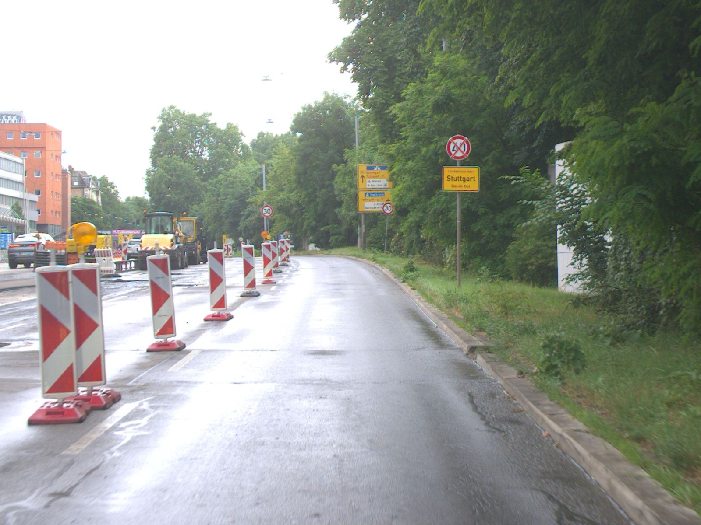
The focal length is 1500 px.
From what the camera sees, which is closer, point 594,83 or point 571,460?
point 571,460

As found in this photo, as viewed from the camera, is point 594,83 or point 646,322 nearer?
point 594,83

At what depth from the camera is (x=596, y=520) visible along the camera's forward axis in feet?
26.9

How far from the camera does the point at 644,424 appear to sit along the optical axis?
10.6 meters

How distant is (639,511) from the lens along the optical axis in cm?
820

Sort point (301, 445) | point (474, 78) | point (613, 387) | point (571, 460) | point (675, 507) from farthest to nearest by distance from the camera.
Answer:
1. point (474, 78)
2. point (613, 387)
3. point (301, 445)
4. point (571, 460)
5. point (675, 507)

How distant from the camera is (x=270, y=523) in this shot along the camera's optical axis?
26.4 ft

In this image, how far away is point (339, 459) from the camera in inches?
406

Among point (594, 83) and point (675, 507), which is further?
point (594, 83)

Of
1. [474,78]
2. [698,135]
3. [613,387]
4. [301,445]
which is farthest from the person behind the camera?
[474,78]

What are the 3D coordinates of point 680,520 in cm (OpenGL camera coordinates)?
(169, -131, -767)

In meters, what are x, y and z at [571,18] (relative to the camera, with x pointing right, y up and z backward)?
(3.15, 3.46, -21.34)

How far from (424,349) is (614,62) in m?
4.44

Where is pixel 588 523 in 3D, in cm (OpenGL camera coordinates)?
(127, -139, -802)

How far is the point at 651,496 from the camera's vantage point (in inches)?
325

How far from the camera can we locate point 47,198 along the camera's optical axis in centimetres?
1235

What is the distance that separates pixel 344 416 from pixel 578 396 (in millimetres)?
2218

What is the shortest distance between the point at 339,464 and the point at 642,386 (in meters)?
3.87

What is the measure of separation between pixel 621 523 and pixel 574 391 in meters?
5.62

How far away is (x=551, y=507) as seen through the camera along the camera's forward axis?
8557mm

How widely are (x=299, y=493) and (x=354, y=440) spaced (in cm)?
226

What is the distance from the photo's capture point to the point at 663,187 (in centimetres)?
1526

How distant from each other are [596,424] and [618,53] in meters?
7.94
